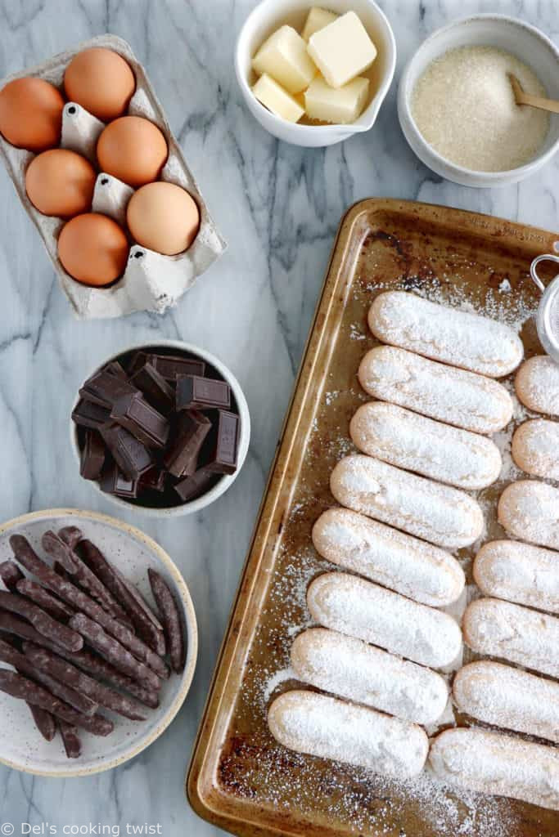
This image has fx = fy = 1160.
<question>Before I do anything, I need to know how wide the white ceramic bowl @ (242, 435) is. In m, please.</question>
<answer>Just about 0.113 m.</answer>
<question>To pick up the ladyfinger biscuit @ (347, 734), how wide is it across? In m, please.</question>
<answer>0.036 m, roughly.</answer>
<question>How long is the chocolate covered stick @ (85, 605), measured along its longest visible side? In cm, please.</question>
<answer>It's about 13.1 cm long.</answer>
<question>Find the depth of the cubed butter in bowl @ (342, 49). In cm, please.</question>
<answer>It's 73.3 cm away.</answer>
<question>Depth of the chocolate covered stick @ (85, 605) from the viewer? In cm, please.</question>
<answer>Depth: 73.0 cm.</answer>
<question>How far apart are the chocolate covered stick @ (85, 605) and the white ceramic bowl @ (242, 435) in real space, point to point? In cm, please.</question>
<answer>~14.7 cm</answer>
